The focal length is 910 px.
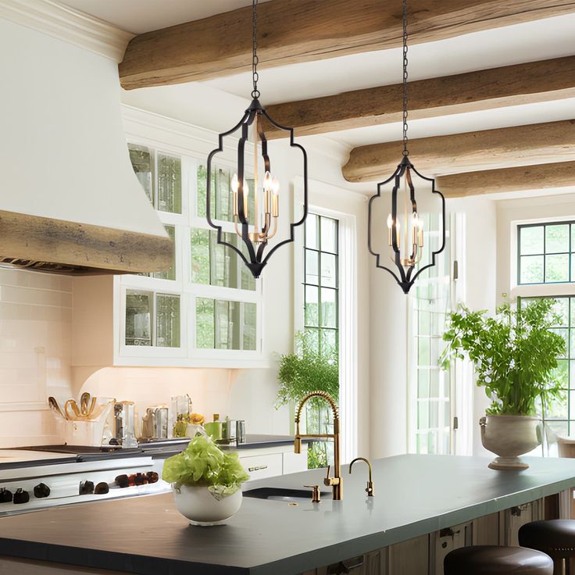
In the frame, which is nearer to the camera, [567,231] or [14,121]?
[14,121]

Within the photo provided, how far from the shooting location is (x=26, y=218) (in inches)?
157

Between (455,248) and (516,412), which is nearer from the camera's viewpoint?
(516,412)

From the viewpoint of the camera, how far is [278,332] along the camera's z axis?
6441 mm

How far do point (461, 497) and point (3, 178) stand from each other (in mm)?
2357

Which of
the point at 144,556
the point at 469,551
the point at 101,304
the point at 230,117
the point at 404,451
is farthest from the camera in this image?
the point at 404,451

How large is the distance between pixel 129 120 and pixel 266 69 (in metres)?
0.82

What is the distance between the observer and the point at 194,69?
182 inches

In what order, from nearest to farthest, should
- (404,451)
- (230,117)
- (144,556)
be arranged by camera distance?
(144,556) → (230,117) → (404,451)

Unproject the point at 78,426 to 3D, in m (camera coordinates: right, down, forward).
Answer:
(-1.07, 0.71, 4.67)

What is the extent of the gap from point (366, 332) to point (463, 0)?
14.7ft

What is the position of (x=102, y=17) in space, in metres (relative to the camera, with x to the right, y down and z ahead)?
(-0.93, -1.35, 4.59)

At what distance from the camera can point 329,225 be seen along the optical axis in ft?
24.8

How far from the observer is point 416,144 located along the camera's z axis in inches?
270

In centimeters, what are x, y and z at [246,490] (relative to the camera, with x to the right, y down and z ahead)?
(-15, 74, 336)

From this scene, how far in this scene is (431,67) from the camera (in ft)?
17.5

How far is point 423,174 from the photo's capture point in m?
7.12

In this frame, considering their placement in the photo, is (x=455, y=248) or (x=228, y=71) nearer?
(x=228, y=71)

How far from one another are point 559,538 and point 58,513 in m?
1.99

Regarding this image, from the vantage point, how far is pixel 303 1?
13.7 ft

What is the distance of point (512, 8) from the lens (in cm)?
365

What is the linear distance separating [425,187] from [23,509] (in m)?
5.12

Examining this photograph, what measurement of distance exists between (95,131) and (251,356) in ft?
6.03
